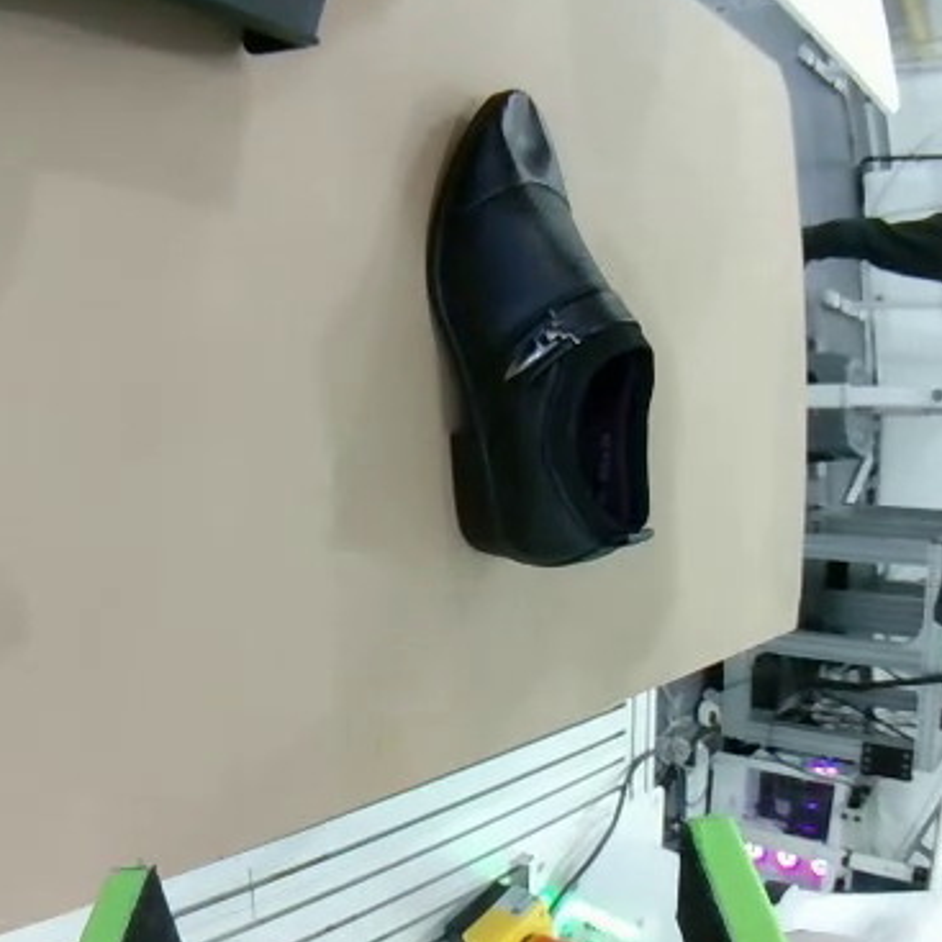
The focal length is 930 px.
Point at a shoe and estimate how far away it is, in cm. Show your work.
Position in the image: (548, 350)
Endpoints: (442, 340), (633, 315)
Apparent size = √((633 − 442)² + (340 − 315)²) = 193 px
True size ≈ 10.4 cm
Depth = focal length × true size / apparent size = 930 × 10.4 / 193 = 50.1 cm
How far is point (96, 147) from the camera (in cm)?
34.2
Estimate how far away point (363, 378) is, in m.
0.465
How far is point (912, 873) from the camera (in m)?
2.450
